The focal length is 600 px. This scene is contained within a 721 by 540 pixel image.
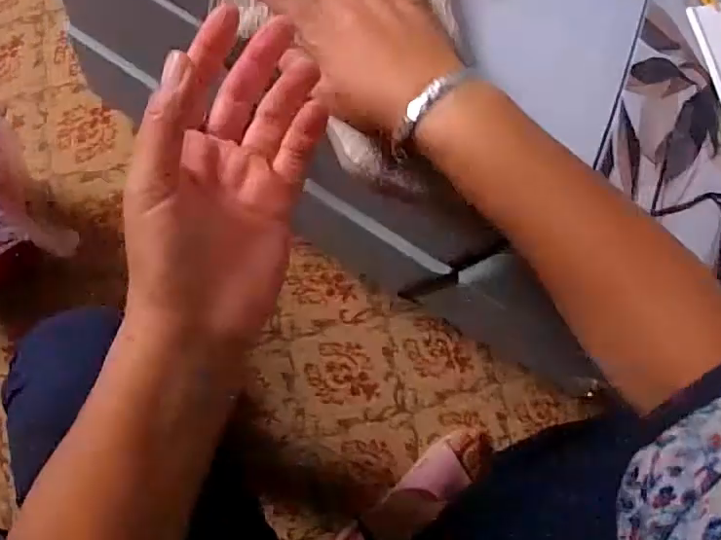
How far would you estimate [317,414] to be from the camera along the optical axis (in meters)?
0.805

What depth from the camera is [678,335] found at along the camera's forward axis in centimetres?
27.7

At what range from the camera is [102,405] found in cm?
25.9

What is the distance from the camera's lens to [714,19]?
16.74 inches

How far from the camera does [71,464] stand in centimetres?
26.0

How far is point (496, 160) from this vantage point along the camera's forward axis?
29.3 cm

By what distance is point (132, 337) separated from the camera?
0.253 metres

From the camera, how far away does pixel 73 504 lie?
0.844ft
